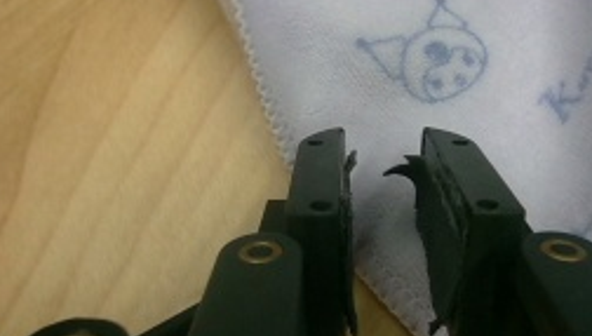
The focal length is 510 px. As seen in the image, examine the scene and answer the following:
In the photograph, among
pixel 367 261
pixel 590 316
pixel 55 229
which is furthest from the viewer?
pixel 55 229

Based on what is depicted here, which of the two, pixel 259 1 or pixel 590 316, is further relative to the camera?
pixel 259 1

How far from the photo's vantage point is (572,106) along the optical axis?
10.6cm

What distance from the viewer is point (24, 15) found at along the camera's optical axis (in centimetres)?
14.3

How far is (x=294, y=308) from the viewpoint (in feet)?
0.206

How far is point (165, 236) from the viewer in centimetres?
11.6

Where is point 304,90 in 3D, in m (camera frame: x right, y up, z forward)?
(0.002, 0.017, 0.113)

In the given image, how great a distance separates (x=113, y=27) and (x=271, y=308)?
0.336 feet

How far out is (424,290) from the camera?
3.68 inches

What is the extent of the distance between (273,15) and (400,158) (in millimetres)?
45

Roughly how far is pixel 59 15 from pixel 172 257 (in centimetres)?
7.4

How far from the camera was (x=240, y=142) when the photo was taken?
12.3 cm

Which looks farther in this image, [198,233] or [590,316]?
[198,233]

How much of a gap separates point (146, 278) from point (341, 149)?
52mm

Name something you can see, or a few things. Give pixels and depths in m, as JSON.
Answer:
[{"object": "hem", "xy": [379, 287], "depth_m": 0.094}]

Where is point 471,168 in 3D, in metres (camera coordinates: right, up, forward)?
(0.030, 0.000, 0.084)

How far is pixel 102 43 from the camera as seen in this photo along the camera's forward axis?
137mm

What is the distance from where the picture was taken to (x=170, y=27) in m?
0.137
